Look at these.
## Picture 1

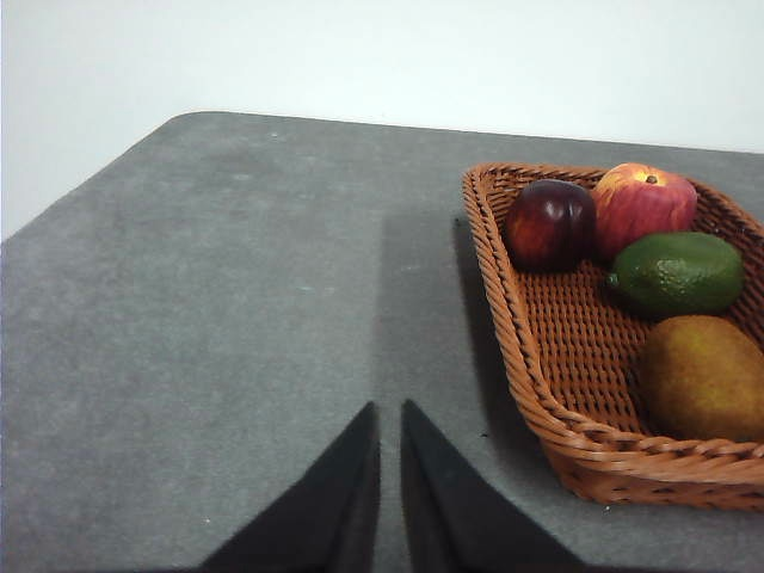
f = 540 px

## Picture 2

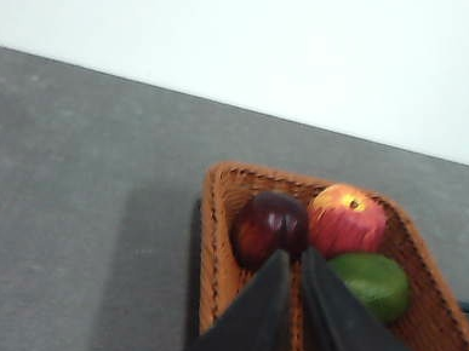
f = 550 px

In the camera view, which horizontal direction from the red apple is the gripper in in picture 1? left
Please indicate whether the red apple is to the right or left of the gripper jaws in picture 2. right
